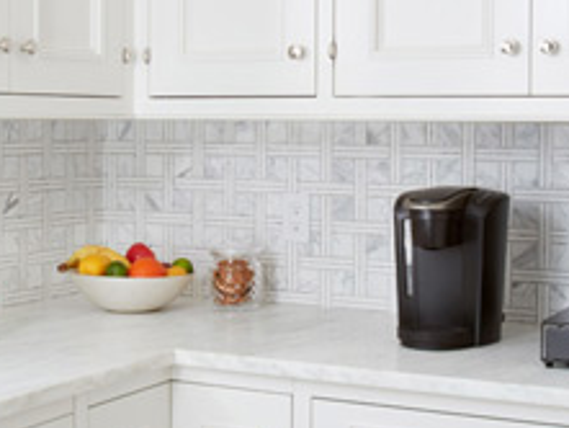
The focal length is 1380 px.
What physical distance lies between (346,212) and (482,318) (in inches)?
23.5

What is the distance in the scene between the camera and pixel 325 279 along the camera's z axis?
3.22m

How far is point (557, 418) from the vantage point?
232 cm

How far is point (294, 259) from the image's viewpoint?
3.26m

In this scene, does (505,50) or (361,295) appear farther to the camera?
(361,295)

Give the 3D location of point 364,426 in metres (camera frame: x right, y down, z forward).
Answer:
(0.15, 0.38, 2.49)

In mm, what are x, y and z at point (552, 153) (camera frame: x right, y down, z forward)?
(574, -129, 2942)

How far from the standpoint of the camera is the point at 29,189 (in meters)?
3.23

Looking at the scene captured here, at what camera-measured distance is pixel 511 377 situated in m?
2.39

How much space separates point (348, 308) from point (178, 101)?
0.64 metres

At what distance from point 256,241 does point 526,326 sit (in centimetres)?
71

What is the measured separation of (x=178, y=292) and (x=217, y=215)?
0.93 feet

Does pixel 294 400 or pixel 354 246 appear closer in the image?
pixel 294 400

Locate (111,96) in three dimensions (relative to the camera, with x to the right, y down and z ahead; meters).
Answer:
(-0.36, -0.25, 2.90)

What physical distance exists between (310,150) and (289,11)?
1.68ft

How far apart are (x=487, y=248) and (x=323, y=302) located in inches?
25.1

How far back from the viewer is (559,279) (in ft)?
9.66

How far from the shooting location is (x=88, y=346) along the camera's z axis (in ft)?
8.82

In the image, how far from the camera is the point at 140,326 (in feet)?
9.66

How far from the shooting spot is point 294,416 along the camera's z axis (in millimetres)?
2545

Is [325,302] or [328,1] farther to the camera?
[325,302]
